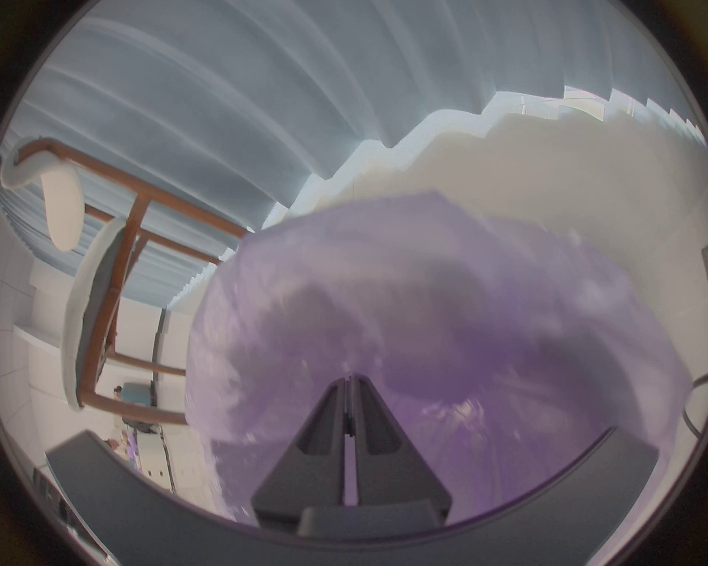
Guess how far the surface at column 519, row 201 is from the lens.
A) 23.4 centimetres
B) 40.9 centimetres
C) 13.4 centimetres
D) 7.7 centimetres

A) 23.4 centimetres

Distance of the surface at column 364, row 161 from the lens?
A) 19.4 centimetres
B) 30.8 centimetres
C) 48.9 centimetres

C) 48.9 centimetres

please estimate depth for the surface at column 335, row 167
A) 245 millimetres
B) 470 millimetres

B) 470 millimetres

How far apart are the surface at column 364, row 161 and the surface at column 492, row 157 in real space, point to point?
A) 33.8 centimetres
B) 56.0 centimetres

A) 33.8 centimetres

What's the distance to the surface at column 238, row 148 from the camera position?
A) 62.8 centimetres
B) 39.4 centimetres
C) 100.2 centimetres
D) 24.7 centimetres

B) 39.4 centimetres

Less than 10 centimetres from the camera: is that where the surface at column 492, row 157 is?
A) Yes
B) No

B) No

